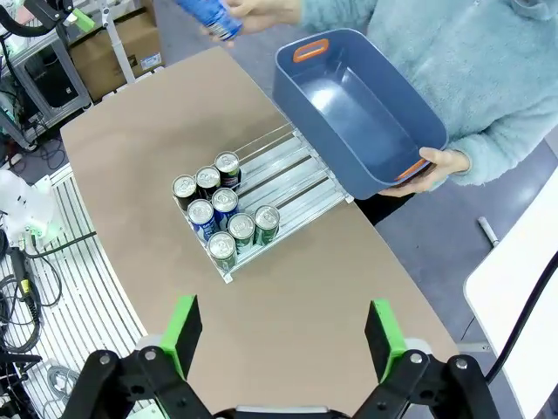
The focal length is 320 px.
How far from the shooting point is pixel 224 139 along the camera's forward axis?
0.818m

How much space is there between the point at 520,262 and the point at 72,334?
1.388 meters

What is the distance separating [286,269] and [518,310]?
74.9 cm

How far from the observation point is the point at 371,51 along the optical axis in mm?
521

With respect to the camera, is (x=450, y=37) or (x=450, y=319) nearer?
(x=450, y=37)

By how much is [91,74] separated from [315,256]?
1.860 m

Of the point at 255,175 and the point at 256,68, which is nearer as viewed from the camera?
the point at 255,175

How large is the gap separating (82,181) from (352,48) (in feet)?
2.456

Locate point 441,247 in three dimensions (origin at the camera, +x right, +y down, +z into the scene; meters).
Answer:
(1.028, 0.194, 1.776)

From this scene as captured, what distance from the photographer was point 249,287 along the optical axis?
2.275ft

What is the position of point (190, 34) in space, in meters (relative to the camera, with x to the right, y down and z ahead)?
(-0.680, -1.419, 2.099)

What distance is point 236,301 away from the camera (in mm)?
681

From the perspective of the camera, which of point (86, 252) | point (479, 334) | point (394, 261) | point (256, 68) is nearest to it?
point (394, 261)

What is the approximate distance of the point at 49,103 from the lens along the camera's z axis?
1534 millimetres

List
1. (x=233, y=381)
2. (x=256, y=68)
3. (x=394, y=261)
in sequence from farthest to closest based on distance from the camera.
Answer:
(x=256, y=68)
(x=394, y=261)
(x=233, y=381)

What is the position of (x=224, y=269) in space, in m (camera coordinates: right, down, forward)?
(-0.118, 0.117, 0.682)

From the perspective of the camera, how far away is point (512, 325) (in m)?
0.721

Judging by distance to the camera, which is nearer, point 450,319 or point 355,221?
point 355,221

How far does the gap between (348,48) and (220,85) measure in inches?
17.99

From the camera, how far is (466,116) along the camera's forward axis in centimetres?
52.2

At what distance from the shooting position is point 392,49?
0.573m

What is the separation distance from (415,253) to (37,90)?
247.2 centimetres

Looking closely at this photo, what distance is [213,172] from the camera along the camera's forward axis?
641 millimetres
